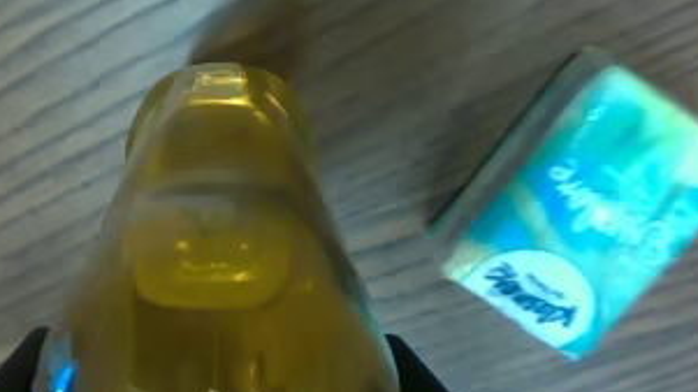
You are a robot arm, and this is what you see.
> What's the distance from my viewpoint to the teal packet near (611, 172)?
a: 3.7 in
b: 7.9 in
c: 16.8 in
b
> Planning a pinch grasp on the teal packet near (611, 172): how wide is it?
a: 12.9 in
b: 2.9 in
c: 6.1 in
d: 27.3 in
b
